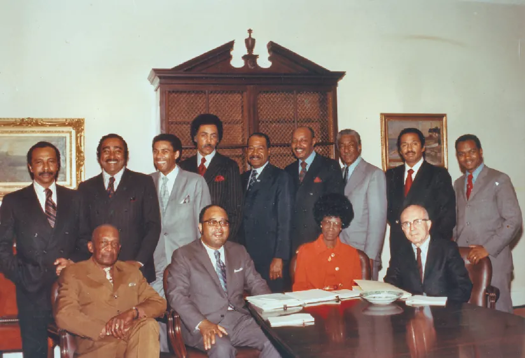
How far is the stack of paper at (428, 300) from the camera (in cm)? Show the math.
Endpoints: (405, 300), (447, 300)
Real span: about 21.0 cm
Span in pixels = 447 - 405 = 42 px
Focal length: about 520 px
Distance from the camera = focal length * real span / span in pixels = 520 * 21.0 / 42 = 260.0 cm
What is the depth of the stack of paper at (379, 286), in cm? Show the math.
Endpoints: (356, 284), (411, 293)
Real span: about 30.6 cm
Span in pixels = sqrt((411 - 356)^2 + (293 - 284)^2) = 56 px
Distance from the camera = focal length * real span / span in pixels = 520 * 30.6 / 56 = 284.1 cm
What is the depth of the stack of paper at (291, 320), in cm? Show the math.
Endpoints: (268, 320), (314, 319)
Real span: about 20.8 cm
Span in pixels = sqrt((314 - 268)^2 + (320 - 319)^2) = 46 px
Distance from the camera = focal length * real span / span in pixels = 520 * 20.8 / 46 = 235.1 cm
